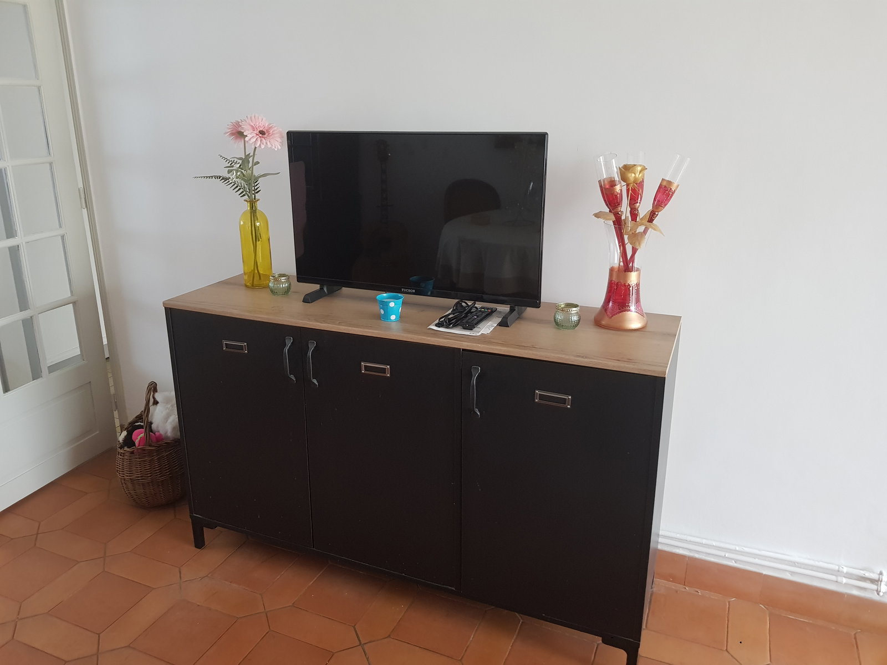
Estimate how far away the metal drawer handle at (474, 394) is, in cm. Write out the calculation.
Opposite edges: (475, 365), (474, 415)
True size ≈ 11.6 cm
Apparent size = √((475 − 474)² + (415 − 365)²) = 50 px
Focal length ≈ 670 px
Depth = focal length × true size ÷ apparent size = 670 × 11.6 ÷ 50 = 155.4 cm
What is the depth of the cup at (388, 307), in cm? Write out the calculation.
Opposite edges: (390, 292), (390, 322)
True size ≈ 7.7 cm
Apparent size = 322 − 292 = 30 px
Depth = focal length × true size ÷ apparent size = 670 × 7.7 ÷ 30 = 172.0 cm
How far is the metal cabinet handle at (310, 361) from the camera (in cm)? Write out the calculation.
Opposite edges: (310, 340), (312, 385)
True size ≈ 11.8 cm
Apparent size = √((312 − 310)² + (385 − 340)²) = 45 px
Depth = focal length × true size ÷ apparent size = 670 × 11.8 ÷ 45 = 175.7 cm
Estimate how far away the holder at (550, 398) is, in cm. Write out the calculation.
Opposite edges: (533, 396), (571, 402)
True size ≈ 8.5 cm
Apparent size = √((571 − 533)² + (402 − 396)²) = 38 px
Depth = focal length × true size ÷ apparent size = 670 × 8.5 ÷ 38 = 149.9 cm
